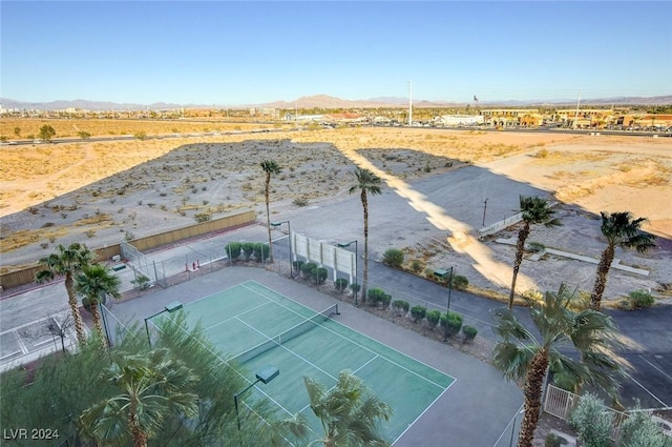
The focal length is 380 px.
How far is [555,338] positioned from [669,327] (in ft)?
53.0

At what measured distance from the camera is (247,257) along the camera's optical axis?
2916 cm

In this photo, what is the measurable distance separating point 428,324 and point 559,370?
10.7 meters

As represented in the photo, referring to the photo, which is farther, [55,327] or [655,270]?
[655,270]

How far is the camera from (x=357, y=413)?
366 inches

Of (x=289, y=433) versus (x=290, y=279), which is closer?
(x=289, y=433)

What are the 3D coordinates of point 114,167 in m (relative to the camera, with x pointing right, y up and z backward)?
(-38.84, 9.78, -67.25)

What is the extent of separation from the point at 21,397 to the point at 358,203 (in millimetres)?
36854

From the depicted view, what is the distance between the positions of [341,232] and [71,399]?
25842 millimetres

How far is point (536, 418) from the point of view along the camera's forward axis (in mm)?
10508

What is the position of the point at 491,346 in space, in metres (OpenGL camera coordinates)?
(7.65, -6.02, -18.77)

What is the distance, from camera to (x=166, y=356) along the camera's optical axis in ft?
33.2

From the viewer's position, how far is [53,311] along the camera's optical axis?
74.3 feet

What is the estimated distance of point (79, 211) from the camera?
43.2 meters

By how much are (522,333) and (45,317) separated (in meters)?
24.7

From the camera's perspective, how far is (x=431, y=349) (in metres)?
18.7

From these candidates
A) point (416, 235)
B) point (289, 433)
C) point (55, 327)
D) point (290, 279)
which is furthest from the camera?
point (416, 235)

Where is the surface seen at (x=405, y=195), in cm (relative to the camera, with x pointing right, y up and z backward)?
(904, 367, -4956)

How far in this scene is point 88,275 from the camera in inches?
626

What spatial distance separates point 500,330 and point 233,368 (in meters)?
8.99

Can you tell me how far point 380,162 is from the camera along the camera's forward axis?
74.6 meters

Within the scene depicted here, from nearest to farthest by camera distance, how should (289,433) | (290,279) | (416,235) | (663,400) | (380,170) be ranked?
(289,433) → (663,400) → (290,279) → (416,235) → (380,170)

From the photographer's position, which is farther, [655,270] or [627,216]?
[655,270]
